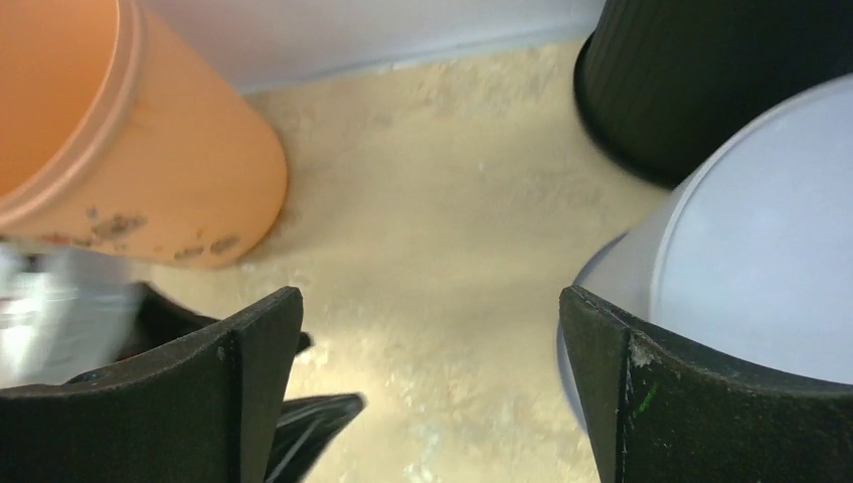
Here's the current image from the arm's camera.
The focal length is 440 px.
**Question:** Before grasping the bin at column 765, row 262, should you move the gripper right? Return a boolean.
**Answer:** True

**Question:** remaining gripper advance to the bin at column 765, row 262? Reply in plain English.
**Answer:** In the pointing direction, the distance still to close between the jaws and the bin at column 765, row 262 is 0.5 inches.

